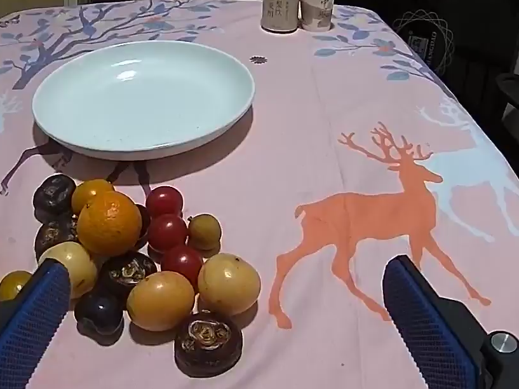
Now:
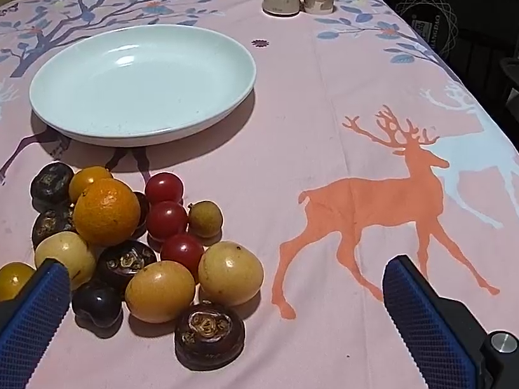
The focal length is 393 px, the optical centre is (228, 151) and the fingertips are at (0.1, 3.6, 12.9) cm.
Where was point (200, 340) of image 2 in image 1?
[200, 348]
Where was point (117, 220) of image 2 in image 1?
[120, 232]
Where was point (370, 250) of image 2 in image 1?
[364, 263]
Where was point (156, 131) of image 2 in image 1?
[156, 146]
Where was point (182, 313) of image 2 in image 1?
[182, 322]
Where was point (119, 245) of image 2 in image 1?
[121, 256]
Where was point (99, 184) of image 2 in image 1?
[102, 196]
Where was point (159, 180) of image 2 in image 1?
[160, 193]
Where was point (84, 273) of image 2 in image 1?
[86, 283]
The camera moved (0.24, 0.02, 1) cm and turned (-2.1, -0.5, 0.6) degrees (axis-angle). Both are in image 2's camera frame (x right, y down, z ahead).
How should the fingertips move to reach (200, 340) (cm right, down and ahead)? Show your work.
In image 1: (200, 348)
Lens distortion: too large to triangulate
Depth by eye ≈ 20.6 cm
Right of the camera ≈ -1.6 cm
Down from the camera ≈ 10.8 cm
From the fingertips = (right, down, depth) − fingertips = (-1.6, 10.8, 20.6) − (0.1, 3.6, 12.9) = (-1.7, 7.2, 7.7) cm
If I closed now, would that point be between the fingertips? no
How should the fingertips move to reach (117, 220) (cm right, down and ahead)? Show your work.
In image 1: (120, 232)
Lens distortion: small
With the camera's turn undone = (120, 232) rotated by (2.1, 0.5, -0.6) degrees = (125, 218)
Parallax in x = 125 − 117 = 8 px, too small to triangulate
Depth by eye ≈ 23.8 cm
Right of the camera ≈ -7.0 cm
Down from the camera ≈ 4.4 cm
From the fingertips = (right, down, depth) − fingertips = (-7.0, 4.4, 23.8) − (0.1, 3.6, 12.9) = (-7.1, 0.8, 10.9) cm
If I closed now, would that point be between the fingertips? no
